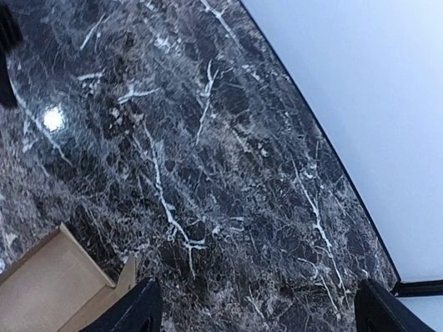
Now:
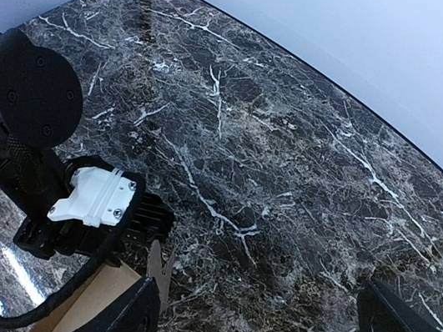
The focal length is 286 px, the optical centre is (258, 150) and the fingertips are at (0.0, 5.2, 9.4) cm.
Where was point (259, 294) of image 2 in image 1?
[190, 303]
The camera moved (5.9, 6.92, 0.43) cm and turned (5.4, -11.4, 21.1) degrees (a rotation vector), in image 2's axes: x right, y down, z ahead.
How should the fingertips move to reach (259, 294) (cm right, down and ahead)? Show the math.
Same point in image 1: (190, 303)
Lens distortion: large, but it has little effect on this depth
Without the rotation = (190, 303) rotated by (-5.4, 11.4, -21.1) degrees = (312, 343)
Parallax in x = 312 - 259 = 53 px
Pixels from centre = 312 - 258 = 54 px
Depth = (focal length * move right - pixels from centre * move ahead) / parallax = (286 * 5.9 - 54 * 0.43) / 53 = (1687.4 - 23.22) / 53 = 1664.18 / 53 = 31.4 cm
Right of the camera ~ 0.0 cm
Down from the camera ~ 17.2 cm
Offset = (right, down, depth) - fingertips = (0.0, 17.2, 31.4) - (0.0, 5.2, 9.4) = (0.0, 12.0, 22.0) cm
Between the fingers? no
